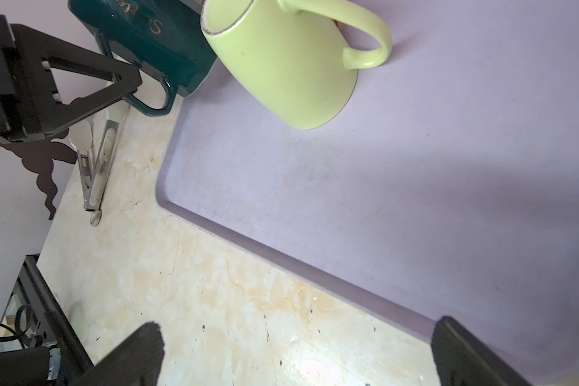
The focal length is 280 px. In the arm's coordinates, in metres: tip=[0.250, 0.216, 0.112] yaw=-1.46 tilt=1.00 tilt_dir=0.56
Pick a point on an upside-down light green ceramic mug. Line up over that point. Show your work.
Upside-down light green ceramic mug: pixel (281, 66)
Spot straight below the gripper: (386, 324)
Offset right in the picture: about -0.034 m
Offset up in the picture: about 0.147 m
Picture right, in the arm's axes = (cos(yaw), sin(yaw)) = (cos(-1.46), sin(-1.46)) = (0.111, -0.994)
Picture up, in the arm's axes = (-sin(yaw), cos(yaw)) = (0.994, 0.111)
Move = offset right * picture right + offset up * picture up = -0.034 * (0.111, -0.994) + 0.147 * (0.994, 0.111) = (0.142, 0.050) m
New position = tip + move = (0.250, 0.216) + (0.142, 0.050) = (0.392, 0.266) m
Distance to move = sqrt(0.142^2 + 0.050^2) = 0.151 m
Lined up before the move (within 0.02 m)? 0.151 >= 0.02, so no
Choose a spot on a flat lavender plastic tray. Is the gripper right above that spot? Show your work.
Flat lavender plastic tray: pixel (472, 153)
Spot straight below the gripper: (386, 324)
Offset right in the picture: about 0.060 m
Offset up in the picture: about 0.090 m
Picture right, in the arm's axes = (cos(yaw), sin(yaw)) = (cos(-1.46), sin(-1.46)) = (0.111, -0.994)
Picture up, in the arm's axes = (-sin(yaw), cos(yaw)) = (0.994, 0.111)
Move = offset right * picture right + offset up * picture up = 0.060 * (0.111, -0.994) + 0.090 * (0.994, 0.111) = (0.096, -0.050) m
New position = tip + move = (0.250, 0.216) + (0.096, -0.050) = (0.346, 0.166) m
Distance to move = sqrt(0.096^2 + (-0.050)^2) = 0.108 m
Lined up (within 0.02 m)? 0.108 >= 0.02, so no
